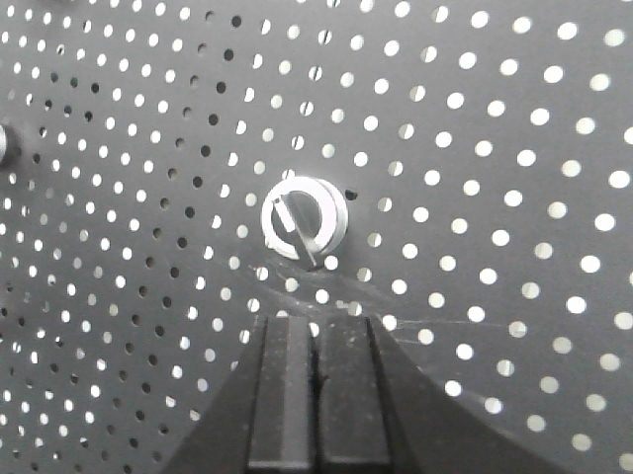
For the surface at <256, 221> versus the surface at <479, 171>, the deeper object is the surface at <256, 221>.
Looking through the camera, the surface at <486, 384> is about 195 millimetres away.
A straight line from the surface at <339, 147> to the surface at <479, 171> would be 59 millimetres long.
From the lens, the surface at <339, 147> is about 215 millimetres away.
Of the surface at <526, 118> and the surface at <97, 280>, the more distant from the viewpoint is the surface at <97, 280>.
In camera coordinates, the surface at <110, 74> has a depth of 270 millimetres.
